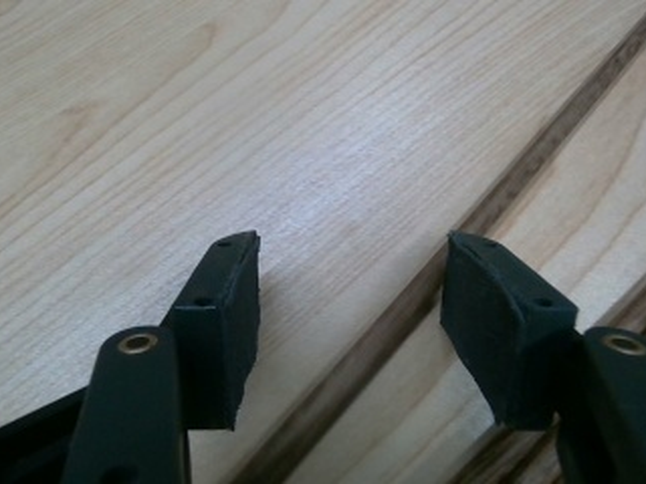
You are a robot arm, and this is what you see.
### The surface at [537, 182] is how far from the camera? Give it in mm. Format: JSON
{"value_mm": 123}

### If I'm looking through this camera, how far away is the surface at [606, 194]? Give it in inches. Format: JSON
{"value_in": 4.8}

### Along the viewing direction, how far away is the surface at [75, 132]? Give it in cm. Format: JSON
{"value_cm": 12.6}

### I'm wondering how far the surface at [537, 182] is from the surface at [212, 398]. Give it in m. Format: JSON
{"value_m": 0.103}

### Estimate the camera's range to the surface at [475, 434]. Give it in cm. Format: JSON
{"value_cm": 9.9}

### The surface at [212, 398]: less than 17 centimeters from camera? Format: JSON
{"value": true}

